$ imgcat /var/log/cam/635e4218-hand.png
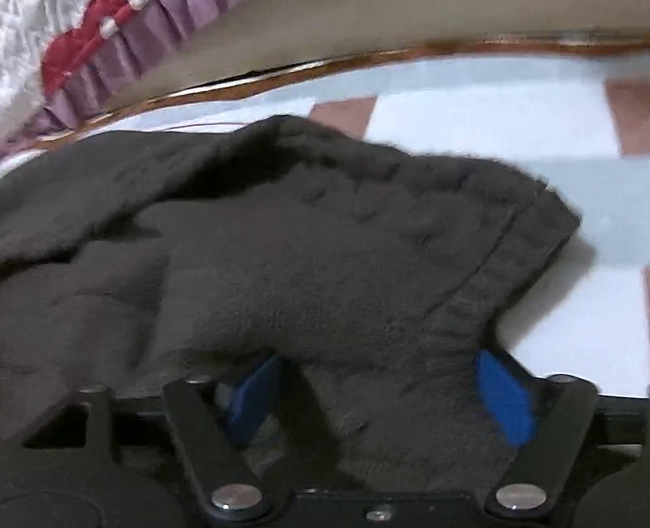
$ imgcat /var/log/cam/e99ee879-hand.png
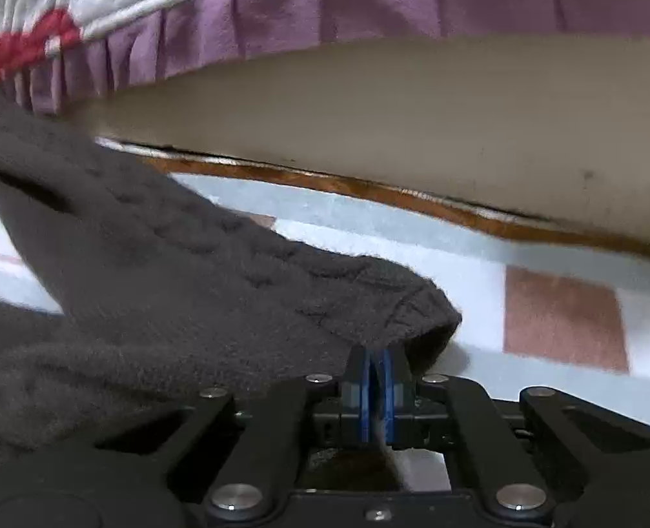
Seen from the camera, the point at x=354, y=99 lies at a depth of 10.7 inches.
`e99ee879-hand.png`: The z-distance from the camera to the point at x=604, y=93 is 8.5 inches.
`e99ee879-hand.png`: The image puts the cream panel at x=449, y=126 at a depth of 10.4 inches.
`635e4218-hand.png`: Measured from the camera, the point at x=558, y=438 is 2.7 inches away.
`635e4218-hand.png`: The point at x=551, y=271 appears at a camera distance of 6.7 inches.
